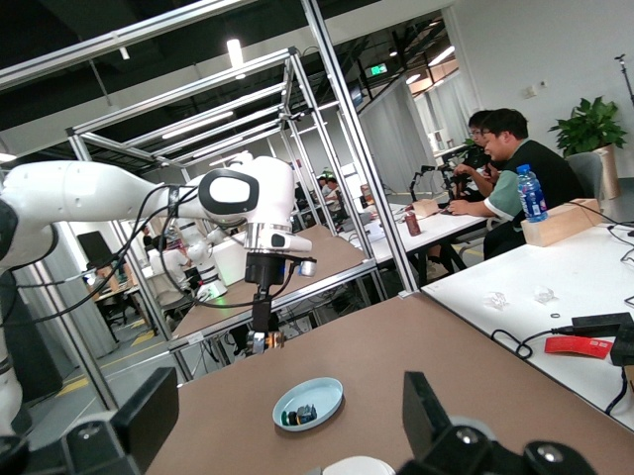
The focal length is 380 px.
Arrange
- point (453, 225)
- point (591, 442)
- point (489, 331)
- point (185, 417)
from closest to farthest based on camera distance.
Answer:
1. point (591, 442)
2. point (489, 331)
3. point (185, 417)
4. point (453, 225)

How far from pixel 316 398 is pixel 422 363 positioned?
282 millimetres

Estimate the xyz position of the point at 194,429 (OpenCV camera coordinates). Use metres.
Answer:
(-0.345, 0.528, 1.052)

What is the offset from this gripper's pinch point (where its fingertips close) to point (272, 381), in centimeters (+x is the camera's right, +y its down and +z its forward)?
(-13.0, 37.3, 99.8)

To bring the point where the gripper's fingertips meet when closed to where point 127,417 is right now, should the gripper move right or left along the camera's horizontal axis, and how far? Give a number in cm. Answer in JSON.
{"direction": "left", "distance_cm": 4.7}

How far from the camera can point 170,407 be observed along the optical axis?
144mm

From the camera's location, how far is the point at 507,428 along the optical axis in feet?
2.196

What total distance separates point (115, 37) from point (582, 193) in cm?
227.7

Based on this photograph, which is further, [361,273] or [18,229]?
[361,273]

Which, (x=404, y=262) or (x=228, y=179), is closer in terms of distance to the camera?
(x=228, y=179)

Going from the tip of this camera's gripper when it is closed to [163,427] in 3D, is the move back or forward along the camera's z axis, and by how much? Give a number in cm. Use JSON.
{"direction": "back", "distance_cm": 2.8}

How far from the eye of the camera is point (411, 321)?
48.02 inches

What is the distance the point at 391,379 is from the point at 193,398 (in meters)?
0.685

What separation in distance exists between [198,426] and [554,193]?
2004mm

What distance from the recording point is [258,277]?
66.3 cm

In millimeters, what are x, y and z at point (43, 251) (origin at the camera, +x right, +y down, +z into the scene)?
(-447, 21, 614)

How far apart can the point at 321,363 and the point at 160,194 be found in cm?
72.0

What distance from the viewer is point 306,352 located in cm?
128.1

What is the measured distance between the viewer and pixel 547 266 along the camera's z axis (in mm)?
1233

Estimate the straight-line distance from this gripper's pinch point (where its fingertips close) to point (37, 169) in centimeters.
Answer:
61.4

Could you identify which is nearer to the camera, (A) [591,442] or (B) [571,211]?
(A) [591,442]

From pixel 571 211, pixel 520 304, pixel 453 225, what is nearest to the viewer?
pixel 520 304

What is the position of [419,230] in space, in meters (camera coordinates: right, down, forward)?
(0.616, -0.056, 2.360)

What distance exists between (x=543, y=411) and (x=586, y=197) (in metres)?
1.813

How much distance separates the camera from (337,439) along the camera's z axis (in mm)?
804

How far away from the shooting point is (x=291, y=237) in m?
0.679

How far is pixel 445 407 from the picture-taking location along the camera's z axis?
0.779 meters
